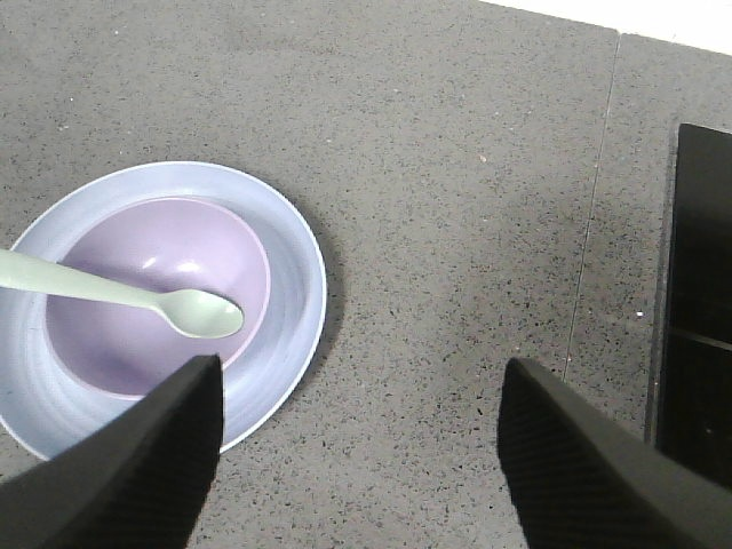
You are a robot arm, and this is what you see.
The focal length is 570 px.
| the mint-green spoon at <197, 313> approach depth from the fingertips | 23.6 centimetres |
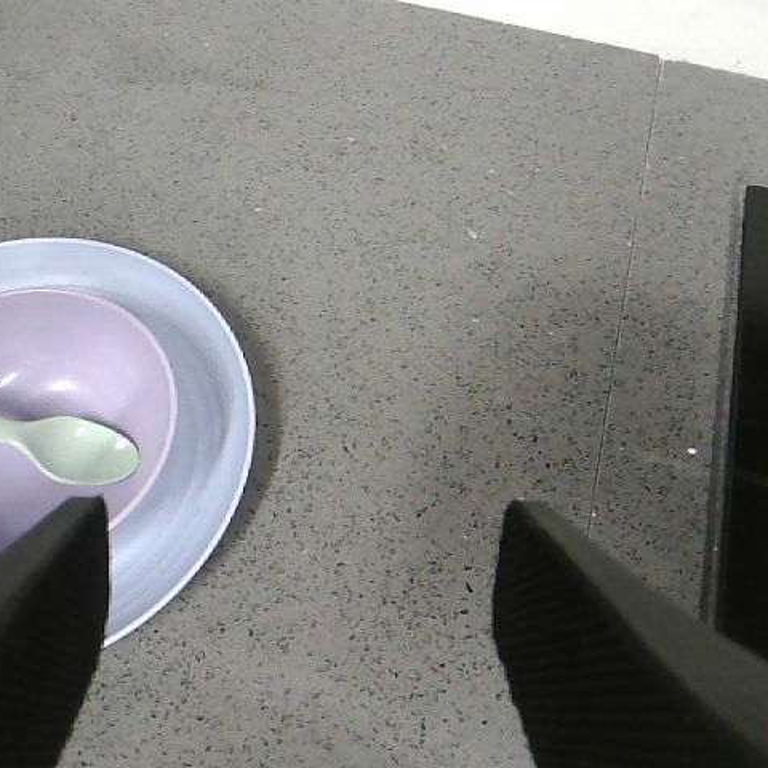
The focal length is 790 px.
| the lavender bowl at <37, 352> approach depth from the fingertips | 27.5 centimetres |
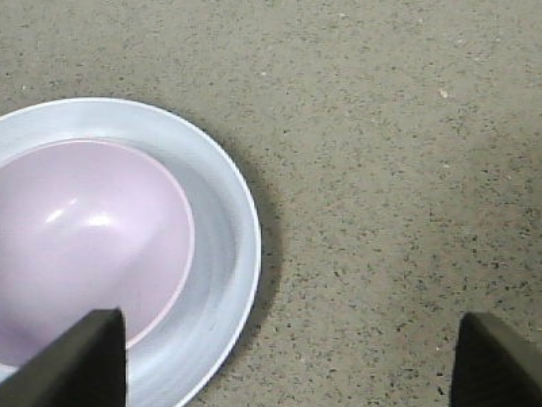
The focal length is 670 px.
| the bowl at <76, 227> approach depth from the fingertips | 27.2 centimetres |
